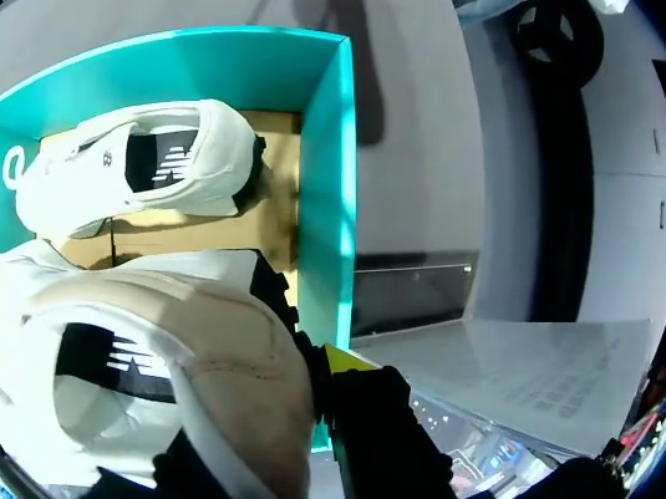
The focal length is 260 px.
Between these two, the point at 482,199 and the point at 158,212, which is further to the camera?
the point at 482,199

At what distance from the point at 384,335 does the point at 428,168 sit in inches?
8.78

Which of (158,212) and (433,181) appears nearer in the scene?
(158,212)

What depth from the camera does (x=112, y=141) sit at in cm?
12.4

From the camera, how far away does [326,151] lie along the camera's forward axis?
16.8 cm

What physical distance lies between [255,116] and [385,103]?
0.516 ft

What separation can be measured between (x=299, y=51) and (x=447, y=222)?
11.12 inches

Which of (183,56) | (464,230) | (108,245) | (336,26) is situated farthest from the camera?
(464,230)

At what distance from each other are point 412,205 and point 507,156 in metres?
0.235

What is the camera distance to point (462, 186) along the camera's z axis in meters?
0.336

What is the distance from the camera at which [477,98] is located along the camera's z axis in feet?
1.083

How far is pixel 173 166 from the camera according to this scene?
7.30 inches

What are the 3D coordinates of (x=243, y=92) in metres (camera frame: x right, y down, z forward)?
(-0.077, -0.140, 0.194)

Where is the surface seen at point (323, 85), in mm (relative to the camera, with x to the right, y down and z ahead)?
(-5, -122, 169)

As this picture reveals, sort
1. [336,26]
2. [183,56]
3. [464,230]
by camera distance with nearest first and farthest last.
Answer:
1. [183,56]
2. [336,26]
3. [464,230]

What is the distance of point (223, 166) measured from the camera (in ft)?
0.472

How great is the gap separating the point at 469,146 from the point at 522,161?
157 mm

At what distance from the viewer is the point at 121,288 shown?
71mm

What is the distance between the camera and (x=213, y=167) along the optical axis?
13.9 centimetres

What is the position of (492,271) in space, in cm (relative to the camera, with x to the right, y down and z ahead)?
(26.7, 3.7, 38.1)

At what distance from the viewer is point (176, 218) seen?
0.232 meters

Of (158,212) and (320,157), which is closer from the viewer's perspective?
(320,157)

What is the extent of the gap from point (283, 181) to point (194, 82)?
13.3 centimetres
